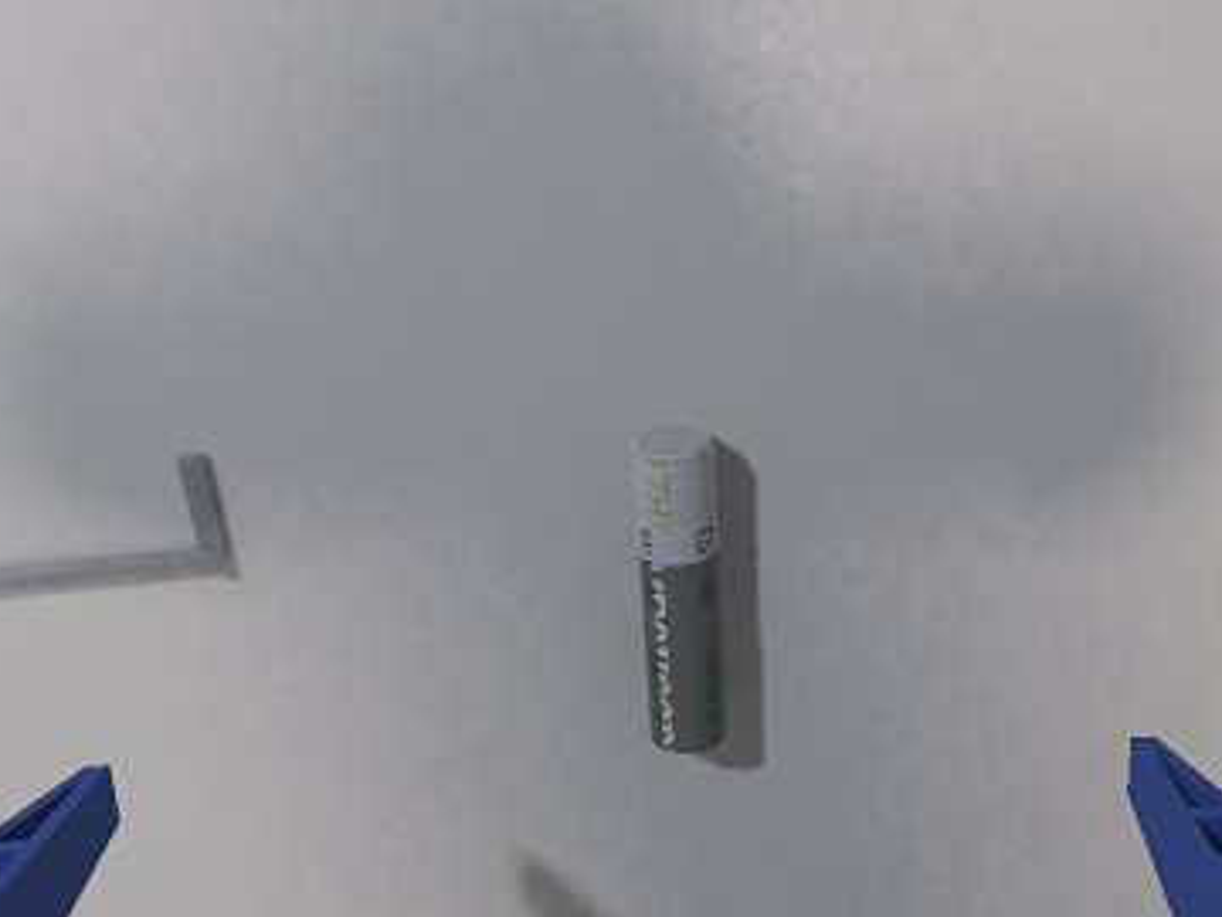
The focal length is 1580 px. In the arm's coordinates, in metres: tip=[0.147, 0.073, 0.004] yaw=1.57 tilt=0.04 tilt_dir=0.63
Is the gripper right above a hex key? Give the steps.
Hex key: pixel (93, 568)
Where the gripper would land: (638, 561)
Error right in the picture ≈ -0.071 m
Error up in the picture ≈ 0.003 m
Picture right, in the arm's axes = (cos(yaw), sin(yaw)) = (cos(1.57), sin(1.57)) = (0.001, 1.000)
Picture up, in the arm's axes = (-sin(yaw), cos(yaw)) = (-1.000, 0.001)
Move = error right * picture right + error up * picture up = -0.071 * (0.001, 1.000) + 0.003 * (-1.000, 0.001) = (-0.003, -0.071) m
New position = tip + move = (0.147, 0.073) + (-0.003, -0.071) = (0.144, 0.002) m
Length of the move = sqrt((-0.003)^2 + (-0.071)^2) = 0.071 m
Lined up (within 0.02 m)? 0.071 >= 0.02, so no
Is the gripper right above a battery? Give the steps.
Battery: pixel (680, 589)
Where the gripper would land: (638, 561)
Error right in the picture ≈ 0.006 m
Error up in the picture ≈ 0.001 m
Picture right, in the arm's axes = (cos(yaw), sin(yaw)) = (cos(1.57), sin(1.57)) = (0.001, 1.000)
Picture up, in the arm's axes = (-sin(yaw), cos(yaw)) = (-1.000, 0.001)
Move = error right * picture right + error up * picture up = 0.006 * (0.001, 1.000) + 0.001 * (-1.000, 0.001) = (-0.001, 0.006) m
New position = tip + move = (0.147, 0.073) + (-0.001, 0.006) = (0.146, 0.079) m
Length of the move = sqrt((-0.001)^2 + 0.006^2) = 0.006 m
Lined up (within 0.02 m)? 0.006 < 0.02, so yes
